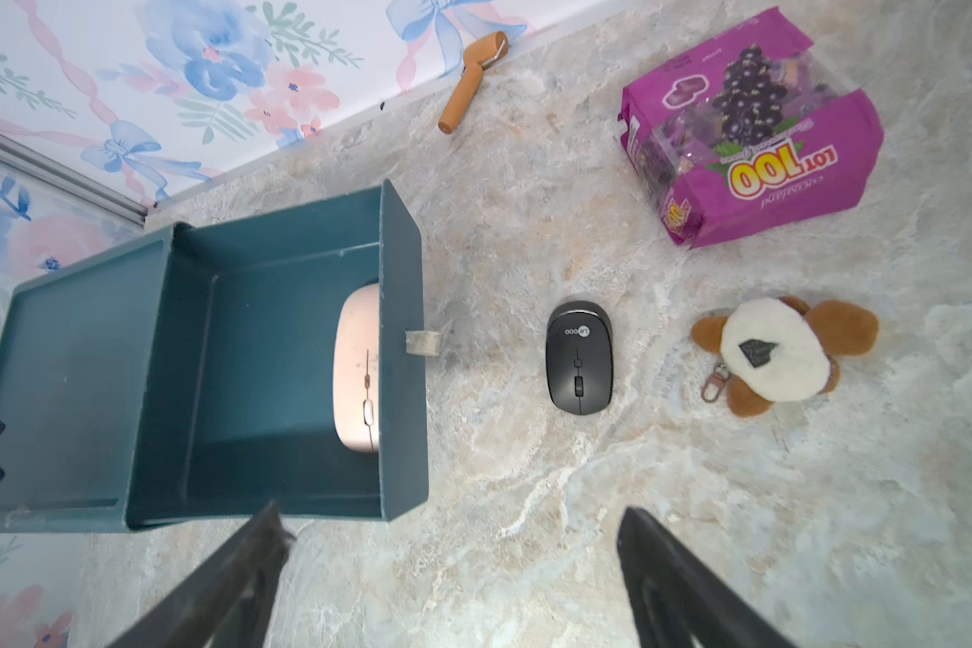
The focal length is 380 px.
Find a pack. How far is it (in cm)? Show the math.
Position in the image: (749, 142)
Endpoints: (704, 42), (797, 221)
Apparent size = √((797 - 704)² + (221 - 42)²) = 202 px
Actual size ≈ 16.9 cm
Distance from the camera = focal length · actual size / apparent size = 380 · 16.9 / 202 = 31.8 cm
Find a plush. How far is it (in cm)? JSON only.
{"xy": [785, 351], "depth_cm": 28.1}
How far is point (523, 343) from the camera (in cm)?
38.8
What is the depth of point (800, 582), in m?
0.27
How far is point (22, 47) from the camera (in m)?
0.47
